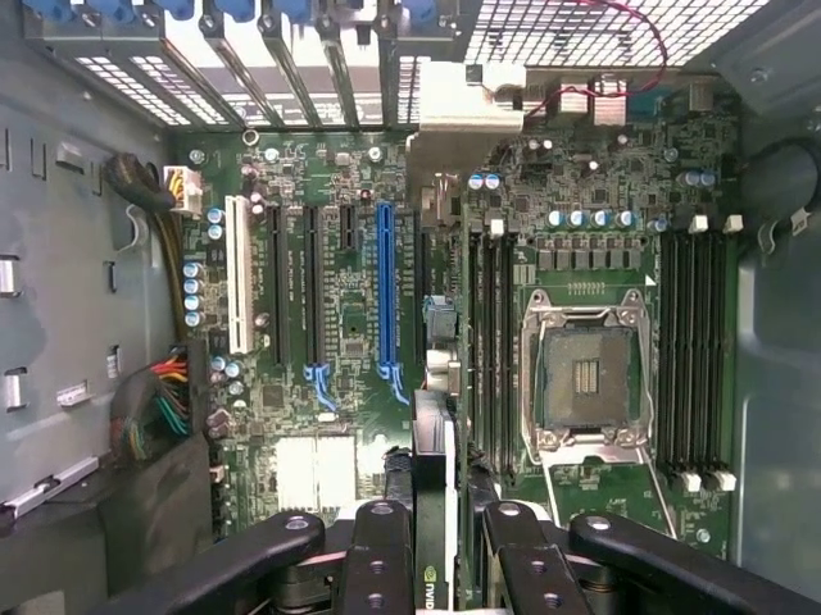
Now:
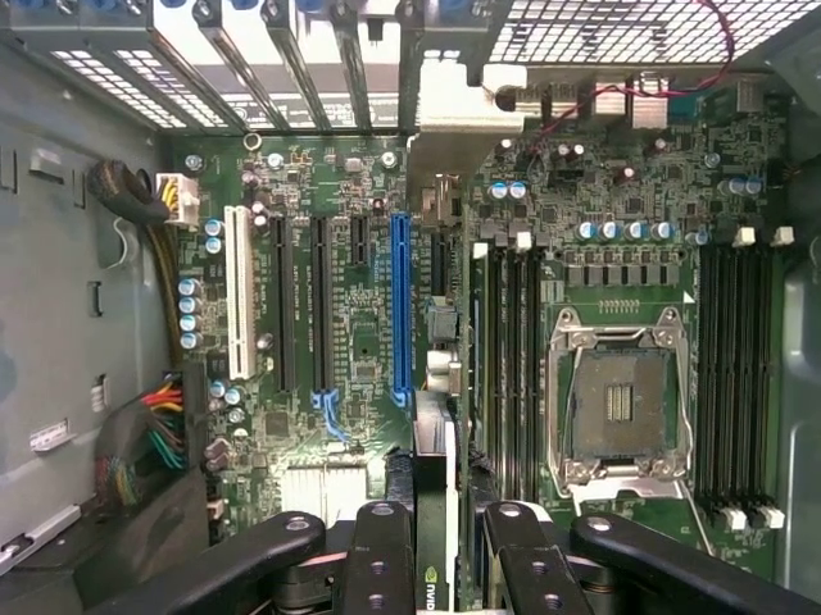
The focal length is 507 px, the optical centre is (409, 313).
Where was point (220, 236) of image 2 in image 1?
[221, 223]
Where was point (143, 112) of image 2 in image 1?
[152, 110]
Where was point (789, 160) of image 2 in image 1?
[740, 155]
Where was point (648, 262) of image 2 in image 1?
[613, 247]
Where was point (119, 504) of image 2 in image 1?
[132, 458]
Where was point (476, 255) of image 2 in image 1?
hidden
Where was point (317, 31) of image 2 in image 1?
[310, 36]
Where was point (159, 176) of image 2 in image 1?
[166, 168]
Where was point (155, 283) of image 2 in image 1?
[162, 266]
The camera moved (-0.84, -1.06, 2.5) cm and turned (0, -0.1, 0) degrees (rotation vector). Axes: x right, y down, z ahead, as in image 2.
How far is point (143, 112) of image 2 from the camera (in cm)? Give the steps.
Same point in image 1: (152, 110)
Lens distortion: small
Without the rotation = (152, 110) rotated by (0, 0.1, 0) degrees = (153, 110)
Parallax in x = 153 − 143 = 10 px
Pixels from centre = 153 − 409 = -256 px
Depth = (focal length × move right − pixels from centre × move ahead) ÷ parallax = (507 × (-0.84) − (-256) × 2.5) ÷ 10 = (-425.88 − (-640)) ÷ 10 = 214.12 ÷ 10 = 21.4 cm
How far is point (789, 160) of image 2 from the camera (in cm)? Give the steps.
Same point in image 1: (740, 155)
Lens distortion: small
Without the rotation = (740, 155) rotated by (0, 0.1, 0) degrees = (741, 155)
Parallax in x = 741 − 789 = -48 px
Pixels from centre = 741 − 409 = 332 px
Depth = (focal length × move right − pixels from centre × move ahead) ÷ parallax = (507 × (-0.84) − 332 × 2.5) ÷ (-48) = (-425.88 − 830) ÷ (-48) = -1255.88 ÷ (-48) = 26.2 cm
